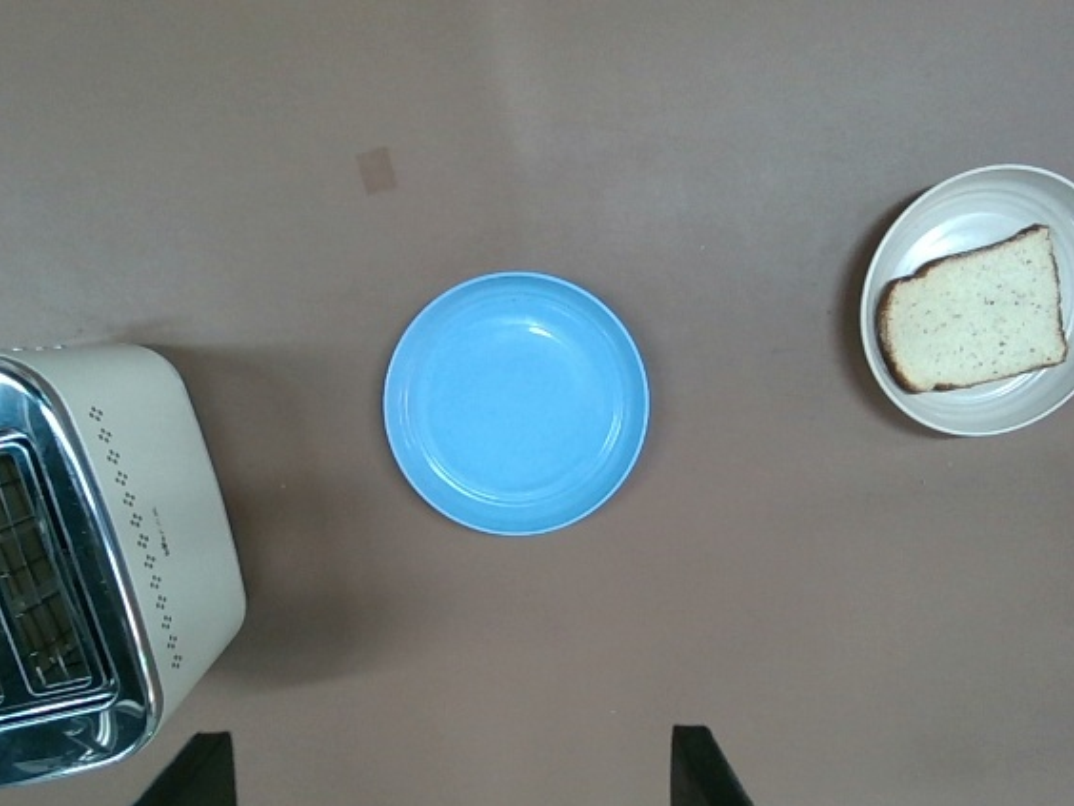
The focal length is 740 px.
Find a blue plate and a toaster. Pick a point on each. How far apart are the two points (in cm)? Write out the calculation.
Blue plate: pixel (518, 401), depth ≈ 57.0 cm
Toaster: pixel (65, 465), depth ≈ 39.6 cm
Difference across the image ≈ 25.3 cm
Depth difference = 57.0 - 39.6 = 17.4 cm
Straight-line distance = sqrt(difference across the image^2 + depth difference^2) = sqrt(25.3^2 + 17.4^2) = 30.7 cm
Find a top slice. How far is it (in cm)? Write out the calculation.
Location: (975, 319)
Opposite edges: (878, 340), (1060, 290)
Apparent size = sqrt((1060 - 878)^2 + (340 - 290)^2) = 189 px
True size ≈ 14.0 cm
Depth = focal length * true size / apparent size = 740 * 14.0 / 189 = 54.8 cm
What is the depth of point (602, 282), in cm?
56.1
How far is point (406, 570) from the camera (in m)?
0.601
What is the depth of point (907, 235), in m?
0.551
